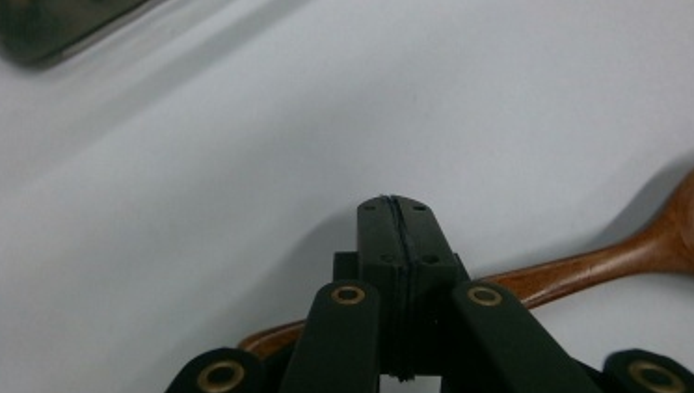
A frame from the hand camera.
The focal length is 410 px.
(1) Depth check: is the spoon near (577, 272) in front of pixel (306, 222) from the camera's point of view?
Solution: Yes
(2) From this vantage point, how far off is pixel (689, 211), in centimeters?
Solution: 10.9 centimeters
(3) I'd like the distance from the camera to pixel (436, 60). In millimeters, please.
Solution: 135 millimeters
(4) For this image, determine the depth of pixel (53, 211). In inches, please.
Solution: 4.6 inches
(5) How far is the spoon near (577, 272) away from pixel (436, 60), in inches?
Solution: 3.1 inches
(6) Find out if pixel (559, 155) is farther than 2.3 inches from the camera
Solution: Yes
